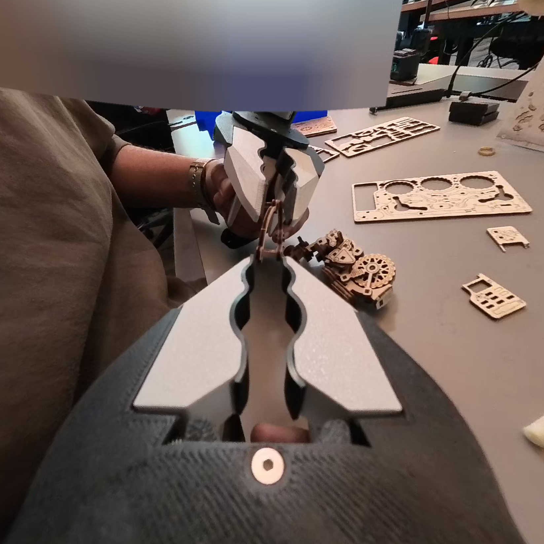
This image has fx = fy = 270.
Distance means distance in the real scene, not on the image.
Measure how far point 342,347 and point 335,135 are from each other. 53.1 cm
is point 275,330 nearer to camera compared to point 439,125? yes
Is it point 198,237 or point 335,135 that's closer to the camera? point 198,237
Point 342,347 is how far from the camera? 7.9 cm
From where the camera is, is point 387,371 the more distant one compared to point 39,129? no
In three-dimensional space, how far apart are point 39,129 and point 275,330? 22.2 cm
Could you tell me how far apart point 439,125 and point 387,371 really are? 53.7 cm
